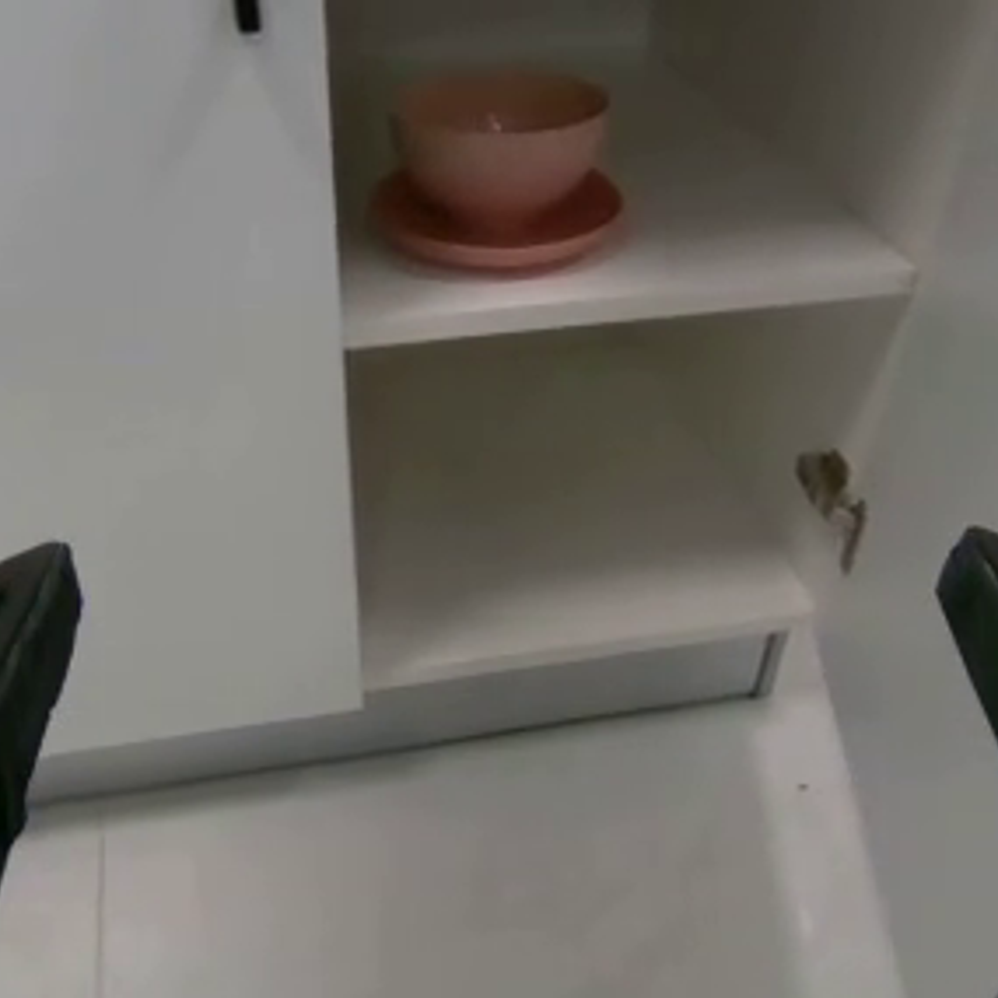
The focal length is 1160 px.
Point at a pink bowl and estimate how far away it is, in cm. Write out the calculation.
Pixel: (506, 173)
Opposite edges: (400, 150), (600, 150)
Size in the image = 600 − 400 = 200 px
True size ≈ 12.2 cm
Distance from the camera = focal length × true size / size in the image = 1160 × 12.2 / 200 = 70.8 cm
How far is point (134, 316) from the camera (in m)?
0.607
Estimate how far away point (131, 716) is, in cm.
78.4
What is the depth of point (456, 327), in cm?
67.3
